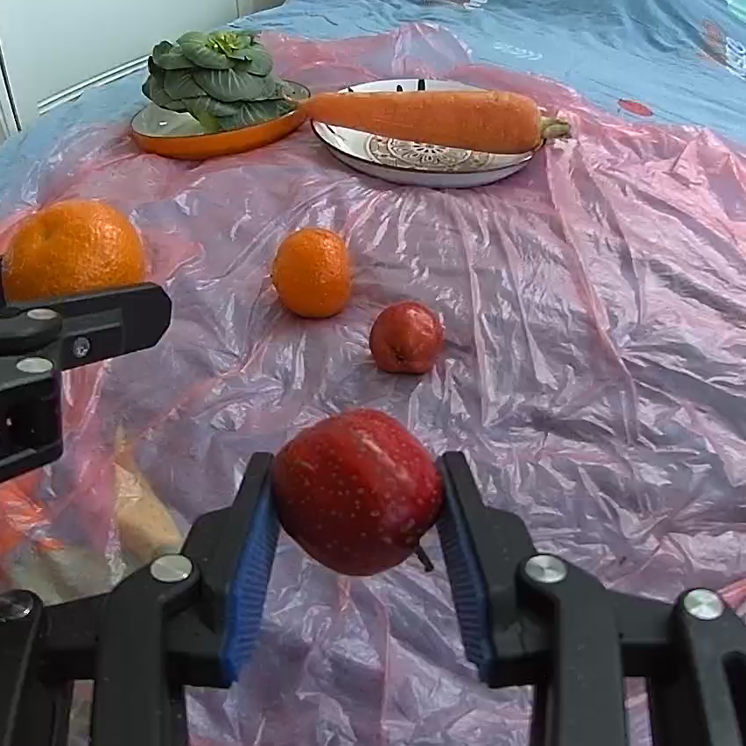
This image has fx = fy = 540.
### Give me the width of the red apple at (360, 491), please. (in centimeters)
3.3

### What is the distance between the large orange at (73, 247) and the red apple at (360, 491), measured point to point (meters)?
0.097

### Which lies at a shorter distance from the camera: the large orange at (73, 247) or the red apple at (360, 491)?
red apple

